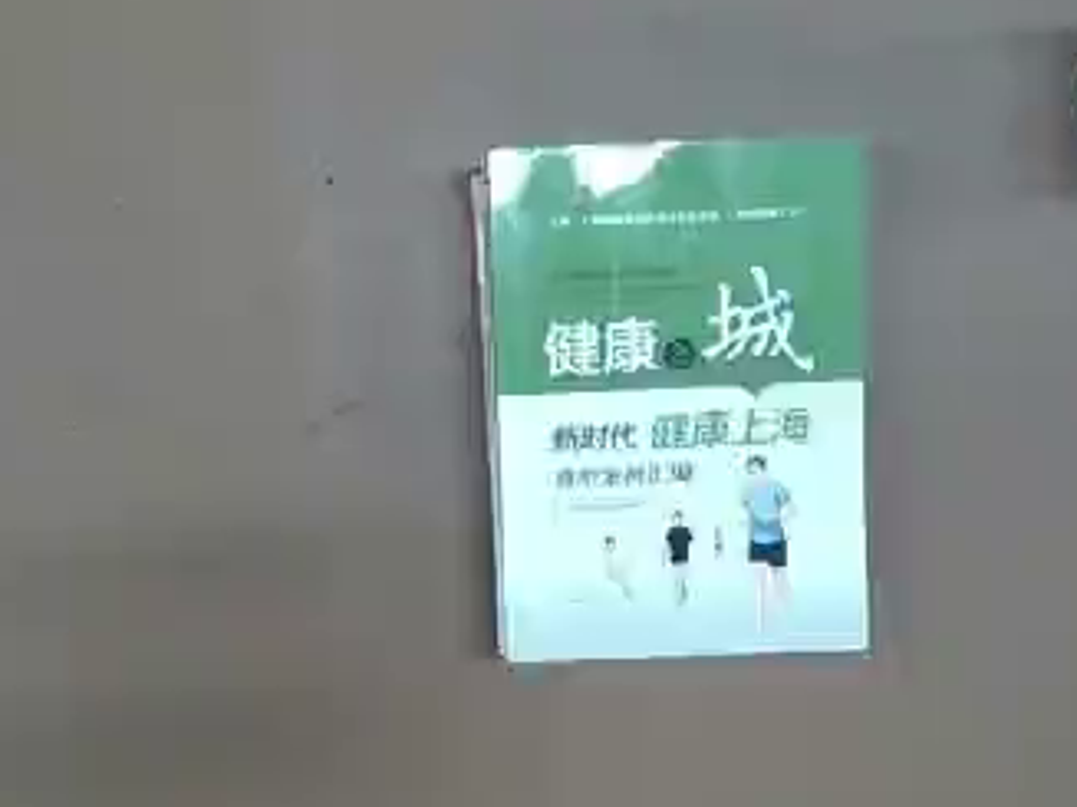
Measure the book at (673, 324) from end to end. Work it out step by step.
Physical size ≈ 24.0 cm
Opposite edges: (667, 141), (685, 655)
Apparent size = √((685 − 667)² + (655 − 141)²) = 514 px
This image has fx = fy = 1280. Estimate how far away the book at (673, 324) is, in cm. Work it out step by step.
Depth = focal length × physical size ÷ apparent size = 1280 × 24.0 ÷ 514 = 59.8 cm
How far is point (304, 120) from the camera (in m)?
0.62
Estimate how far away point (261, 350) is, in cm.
63.2
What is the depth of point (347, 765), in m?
0.66
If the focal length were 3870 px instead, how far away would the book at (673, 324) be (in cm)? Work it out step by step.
Depth = focal length × physical size ÷ apparent size = 3870 × 24.0 ÷ 514 = 180.7 cm
